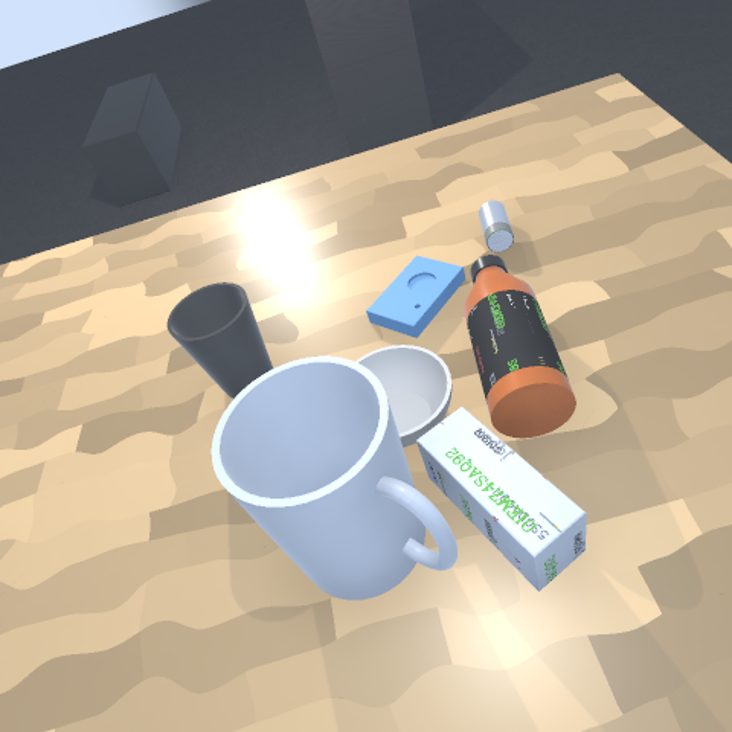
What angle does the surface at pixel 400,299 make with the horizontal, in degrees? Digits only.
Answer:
0
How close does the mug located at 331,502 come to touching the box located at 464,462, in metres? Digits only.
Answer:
0.015
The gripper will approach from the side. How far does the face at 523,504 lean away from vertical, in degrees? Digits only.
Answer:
90
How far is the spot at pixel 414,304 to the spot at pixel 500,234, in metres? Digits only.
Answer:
0.110
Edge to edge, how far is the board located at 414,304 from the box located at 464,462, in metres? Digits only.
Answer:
0.124
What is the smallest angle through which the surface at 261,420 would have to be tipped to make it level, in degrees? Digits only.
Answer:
88
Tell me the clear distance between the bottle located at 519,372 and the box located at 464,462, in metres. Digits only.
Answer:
0.013
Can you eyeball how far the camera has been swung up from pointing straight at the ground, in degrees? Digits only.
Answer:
45
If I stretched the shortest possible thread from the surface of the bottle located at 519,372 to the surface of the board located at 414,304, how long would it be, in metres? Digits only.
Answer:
0.024
